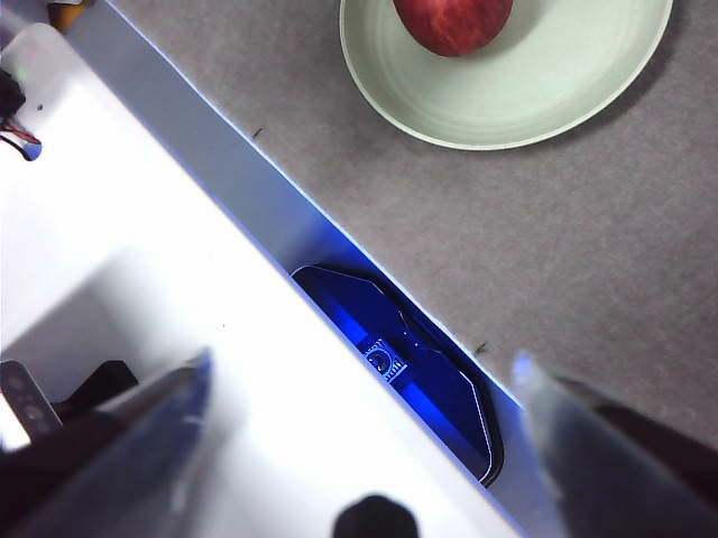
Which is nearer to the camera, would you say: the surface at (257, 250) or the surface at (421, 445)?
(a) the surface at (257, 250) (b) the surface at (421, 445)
b
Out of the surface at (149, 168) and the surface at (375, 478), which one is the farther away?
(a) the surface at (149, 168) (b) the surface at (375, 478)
a
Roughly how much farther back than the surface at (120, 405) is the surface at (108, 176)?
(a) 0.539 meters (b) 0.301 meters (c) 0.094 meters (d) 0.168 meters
b
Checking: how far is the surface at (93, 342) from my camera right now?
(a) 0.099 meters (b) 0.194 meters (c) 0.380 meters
c
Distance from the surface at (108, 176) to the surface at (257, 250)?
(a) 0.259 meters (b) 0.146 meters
b
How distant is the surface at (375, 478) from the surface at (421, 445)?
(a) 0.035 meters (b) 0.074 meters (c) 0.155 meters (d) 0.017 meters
a
